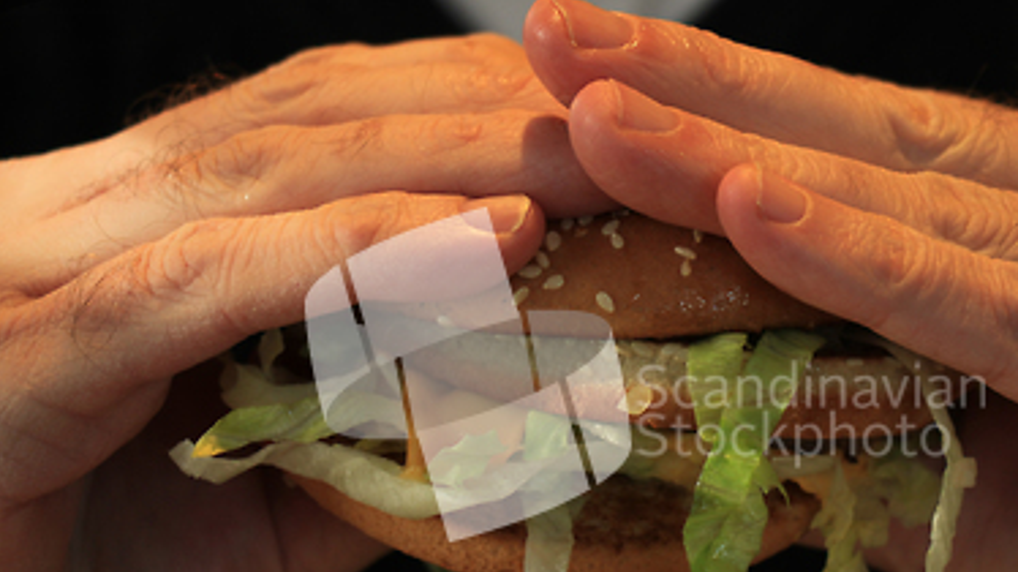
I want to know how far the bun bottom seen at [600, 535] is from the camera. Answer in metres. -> About 0.190 m.
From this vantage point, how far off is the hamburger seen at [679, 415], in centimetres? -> About 17.8 cm.
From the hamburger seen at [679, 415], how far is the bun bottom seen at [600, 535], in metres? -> About 0.027 m.
